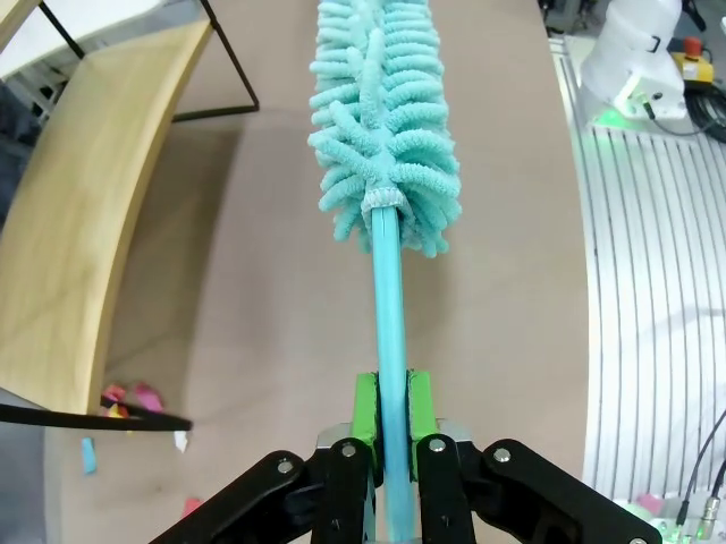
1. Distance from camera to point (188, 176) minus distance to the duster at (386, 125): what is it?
14 inches
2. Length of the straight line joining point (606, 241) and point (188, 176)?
23 inches
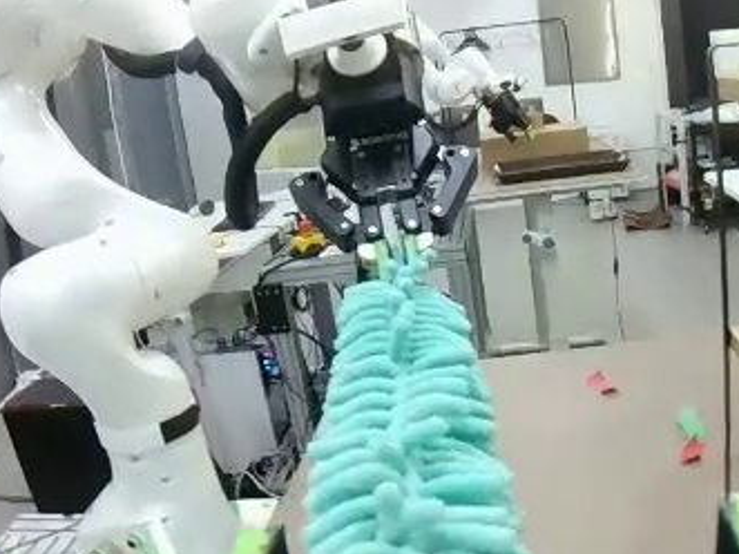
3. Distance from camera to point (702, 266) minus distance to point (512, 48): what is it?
-64 inches
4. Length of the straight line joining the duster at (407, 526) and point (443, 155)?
14 inches
